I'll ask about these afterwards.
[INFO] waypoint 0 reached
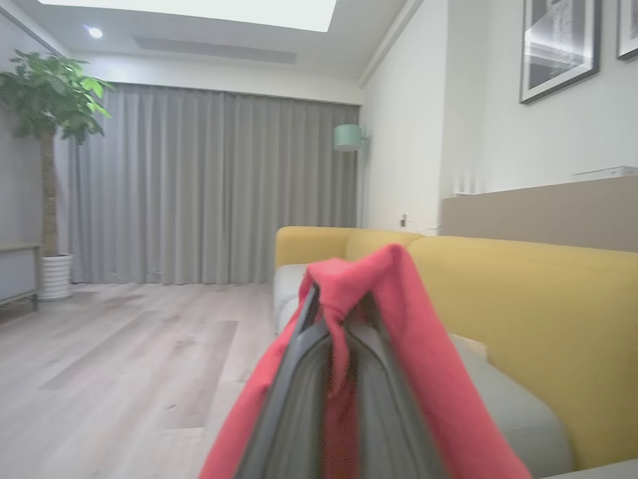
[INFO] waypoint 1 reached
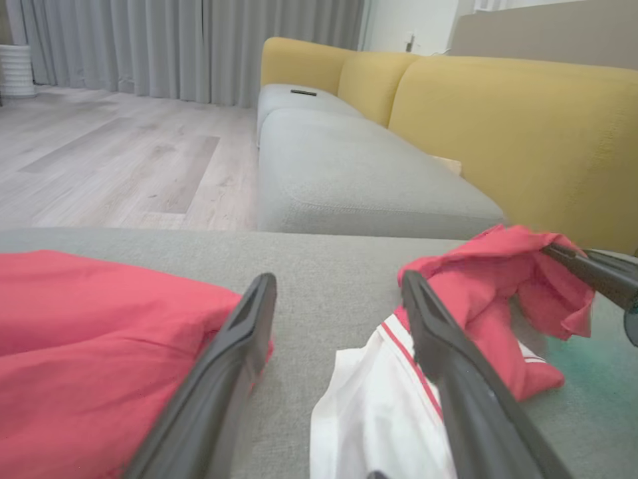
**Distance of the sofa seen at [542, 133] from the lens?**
2.4 feet

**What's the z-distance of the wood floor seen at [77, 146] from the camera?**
5.7 feet

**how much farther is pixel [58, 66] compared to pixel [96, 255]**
8.9 feet

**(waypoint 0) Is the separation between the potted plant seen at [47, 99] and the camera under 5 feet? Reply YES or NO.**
NO

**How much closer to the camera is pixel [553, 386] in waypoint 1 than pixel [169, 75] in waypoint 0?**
10.6 feet

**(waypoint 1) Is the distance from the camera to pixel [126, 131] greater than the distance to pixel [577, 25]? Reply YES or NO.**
YES

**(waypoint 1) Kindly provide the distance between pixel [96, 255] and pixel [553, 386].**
1.4 feet

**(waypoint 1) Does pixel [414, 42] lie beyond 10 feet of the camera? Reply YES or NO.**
NO

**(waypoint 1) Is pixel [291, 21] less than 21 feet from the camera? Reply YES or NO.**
YES

